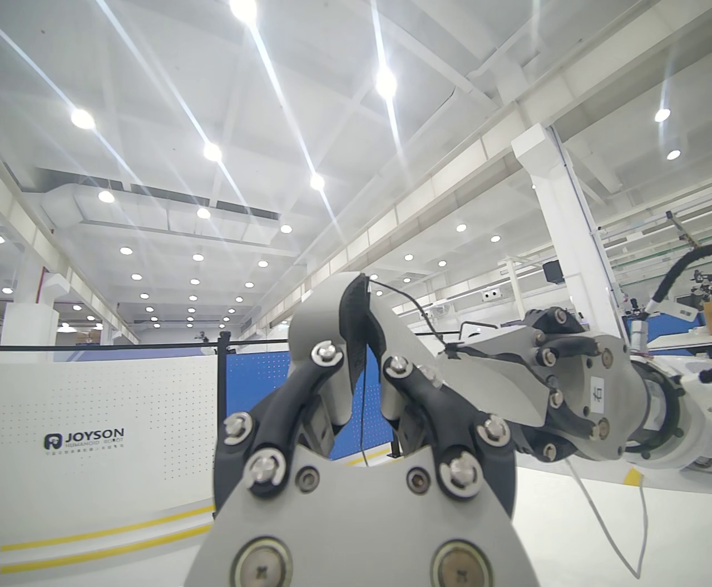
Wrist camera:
How far away from the viewer does the spot at (424, 284) sit? around 21.2 ft
What's the distance from my viewpoint to the spot at (182, 31)? around 6.9 ft
what's the gap in depth from the spot at (92, 479) to the spot at (549, 64) around 4.5 ft
What's the camera depth reading for the spot at (297, 2)? around 6.8 ft
